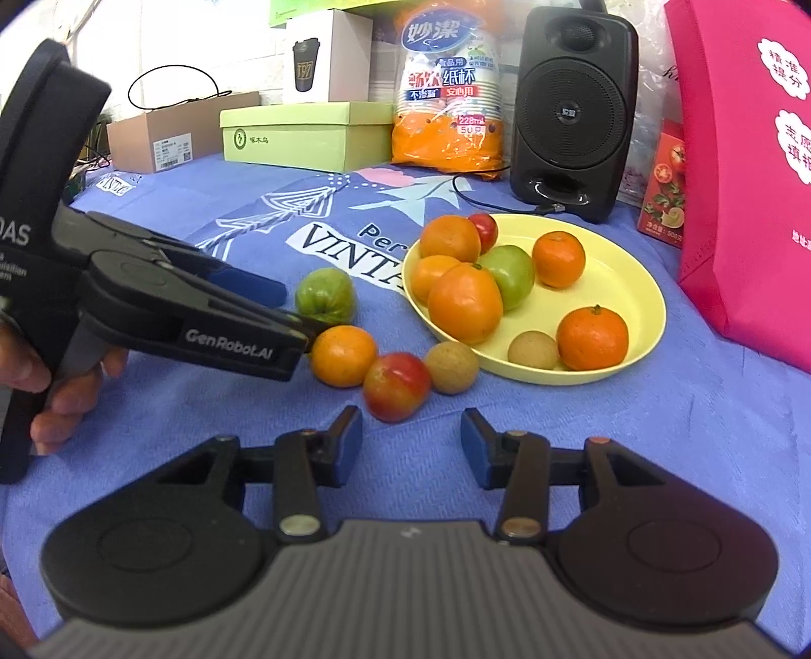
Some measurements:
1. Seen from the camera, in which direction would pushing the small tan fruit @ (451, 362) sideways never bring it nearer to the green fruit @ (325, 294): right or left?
right
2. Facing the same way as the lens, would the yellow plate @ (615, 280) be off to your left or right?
right
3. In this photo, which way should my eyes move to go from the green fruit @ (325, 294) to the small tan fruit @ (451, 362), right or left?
right
